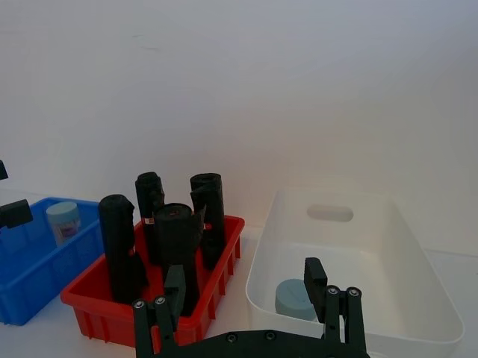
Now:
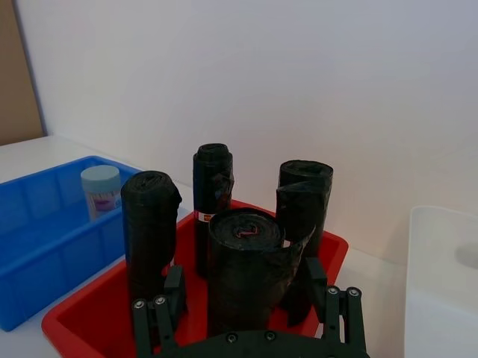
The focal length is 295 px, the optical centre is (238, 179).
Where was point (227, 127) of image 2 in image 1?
[154, 158]
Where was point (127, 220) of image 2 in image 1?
[104, 224]
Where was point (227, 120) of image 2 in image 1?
[153, 153]
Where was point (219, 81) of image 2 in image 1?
[142, 126]
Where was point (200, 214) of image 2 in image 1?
[146, 219]
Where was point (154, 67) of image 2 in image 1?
[88, 120]
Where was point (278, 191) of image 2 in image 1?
[191, 193]
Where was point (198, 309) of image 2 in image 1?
[155, 282]
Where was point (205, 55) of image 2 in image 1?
[128, 109]
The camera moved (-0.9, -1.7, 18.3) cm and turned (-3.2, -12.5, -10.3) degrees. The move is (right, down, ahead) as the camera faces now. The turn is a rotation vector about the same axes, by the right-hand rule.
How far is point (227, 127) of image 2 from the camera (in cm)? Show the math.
Match in image 1: (154, 158)
Lens distortion: small
Without the rotation = (154, 158) rotated by (3.2, 12.5, 10.3) degrees = (226, 134)
Shift in y = 134 - 127 = 7 px, too small to triangulate
Depth by eye: about 46.7 cm
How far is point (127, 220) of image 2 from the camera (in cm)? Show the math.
Match in image 1: (104, 224)
Lens distortion: small
Without the rotation = (104, 224) rotated by (3.2, 12.5, 10.3) degrees = (172, 187)
Shift in x = 172 - 127 = 45 px
Pixels from centre = 172 - 238 = -66 px
Depth = (focal length * move right - pixels from centre * move ahead) / shift = (295 * (-0.9) - (-66) * 18.3) / 45 = (-265.5 - (-1207.8)) / 45 = 942.3 / 45 = 20.9 cm
